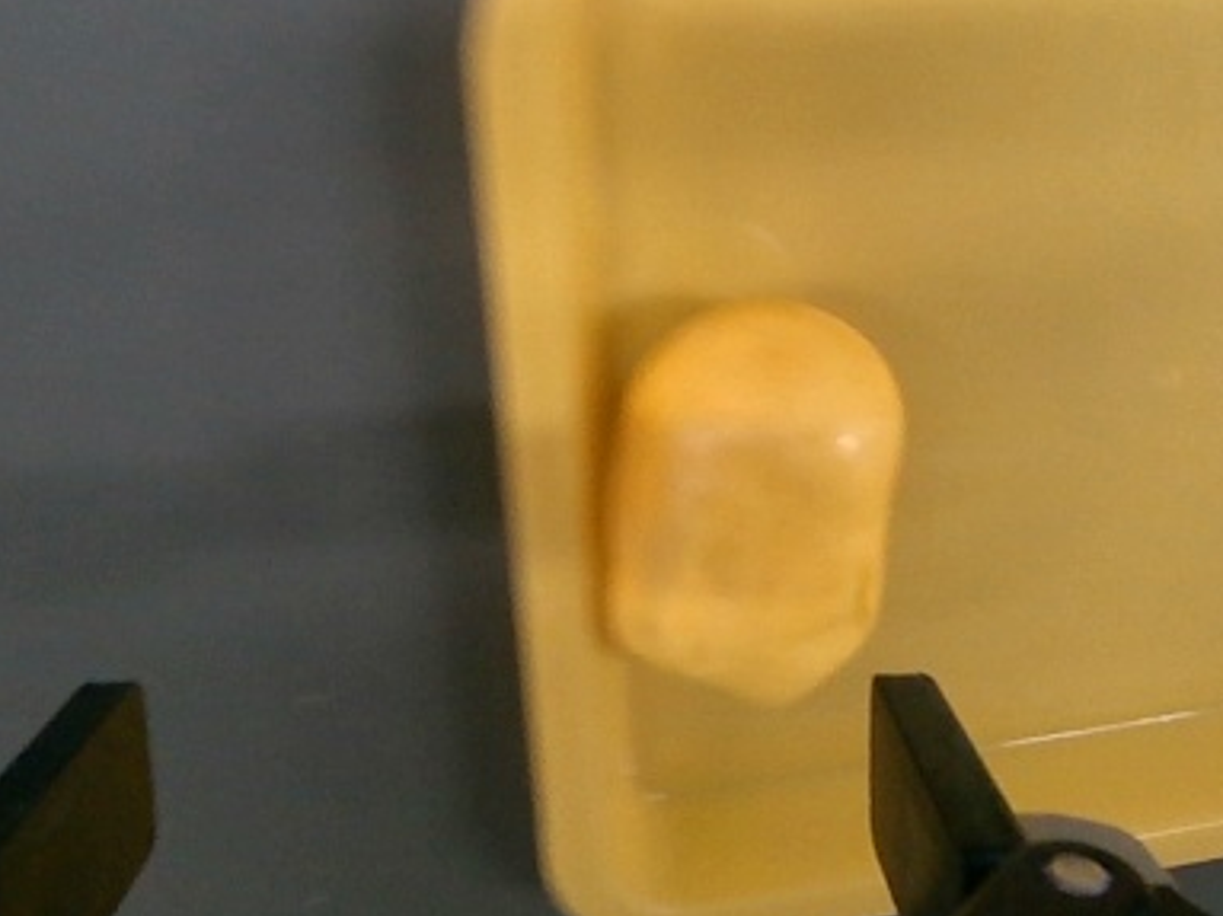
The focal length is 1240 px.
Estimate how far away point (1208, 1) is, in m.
0.269
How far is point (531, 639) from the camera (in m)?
0.275
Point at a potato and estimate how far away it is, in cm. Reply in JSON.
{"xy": [748, 505], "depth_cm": 24.3}
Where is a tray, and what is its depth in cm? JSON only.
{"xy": [1157, 151], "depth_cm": 28.0}
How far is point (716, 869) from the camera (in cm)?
30.7
